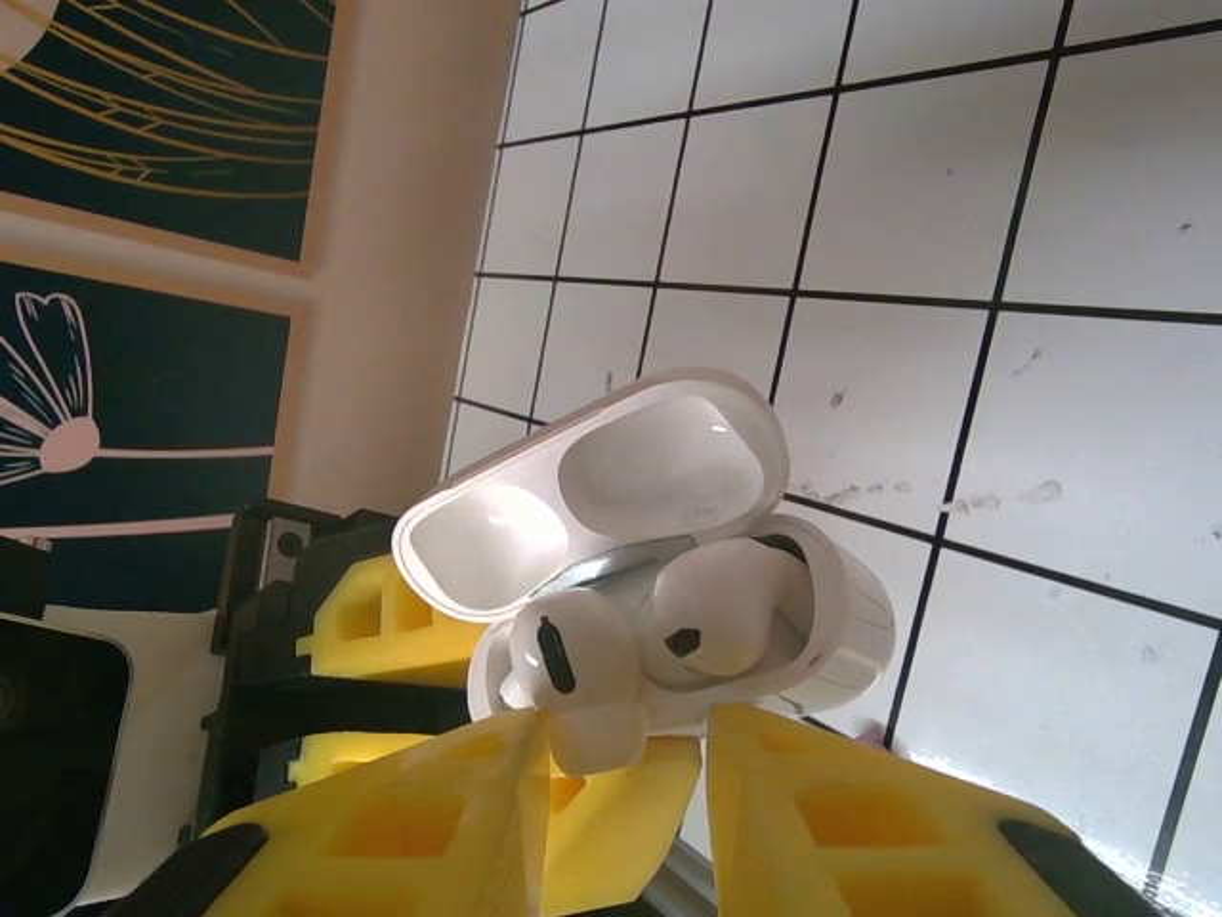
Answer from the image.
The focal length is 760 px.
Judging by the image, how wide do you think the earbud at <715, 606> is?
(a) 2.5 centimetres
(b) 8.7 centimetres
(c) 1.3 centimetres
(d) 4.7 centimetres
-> (a) 2.5 centimetres
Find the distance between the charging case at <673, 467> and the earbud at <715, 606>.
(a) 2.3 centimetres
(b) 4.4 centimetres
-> (a) 2.3 centimetres
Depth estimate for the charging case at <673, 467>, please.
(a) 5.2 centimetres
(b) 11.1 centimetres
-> (b) 11.1 centimetres
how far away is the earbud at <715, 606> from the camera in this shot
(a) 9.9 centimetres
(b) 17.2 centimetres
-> (a) 9.9 centimetres
